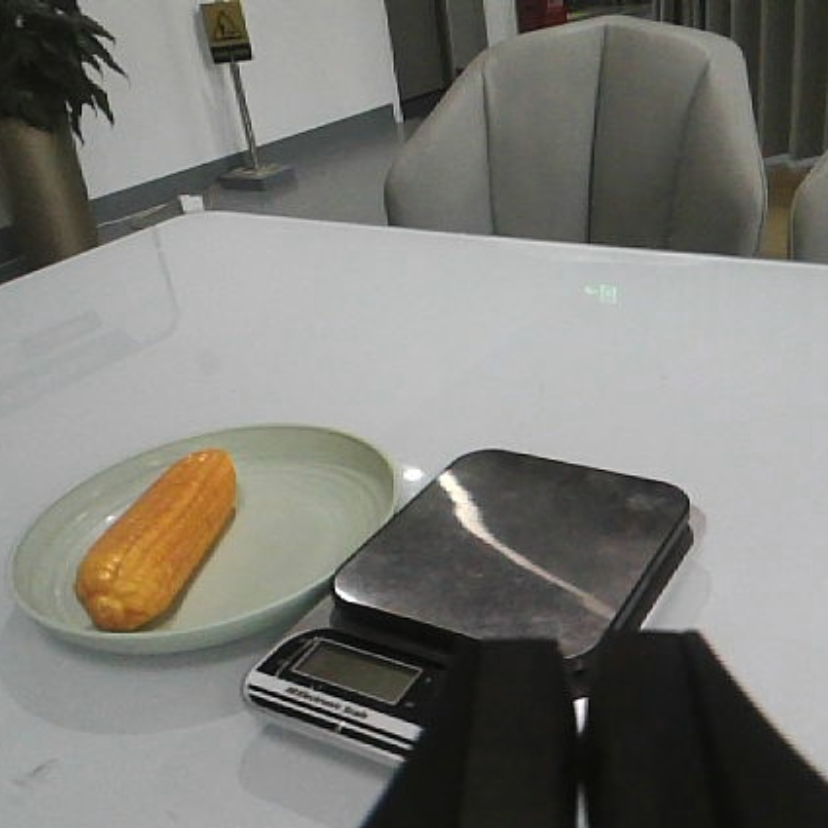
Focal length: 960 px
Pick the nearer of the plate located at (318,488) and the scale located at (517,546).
Comparing how far the plate located at (318,488) and the scale located at (517,546) are from the camera, the nearer is the scale.

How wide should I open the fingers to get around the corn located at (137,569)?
From the image, the width of the corn located at (137,569) is estimated at 5 centimeters.

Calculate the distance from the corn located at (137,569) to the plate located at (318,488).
The actual distance between the corn located at (137,569) and the plate located at (318,488) is close to 13 centimeters.

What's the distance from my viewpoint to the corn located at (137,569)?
Along the camera's viewing axis, the corn located at (137,569) is 45 centimeters out.

